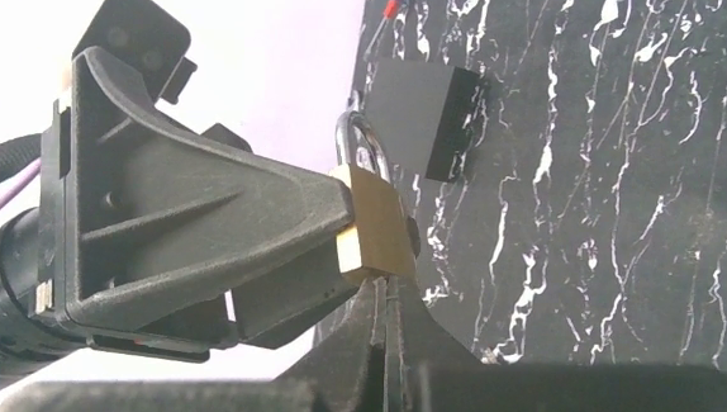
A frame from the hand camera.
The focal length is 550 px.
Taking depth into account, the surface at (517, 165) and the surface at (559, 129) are 46mm apart.
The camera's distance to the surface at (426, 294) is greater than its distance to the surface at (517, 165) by 90mm.
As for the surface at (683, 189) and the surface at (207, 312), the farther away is the surface at (683, 189).
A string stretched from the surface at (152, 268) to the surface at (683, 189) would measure 266mm.
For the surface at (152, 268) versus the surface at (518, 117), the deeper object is the surface at (518, 117).
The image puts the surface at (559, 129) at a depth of 378mm.
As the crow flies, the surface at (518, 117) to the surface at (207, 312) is 303mm.
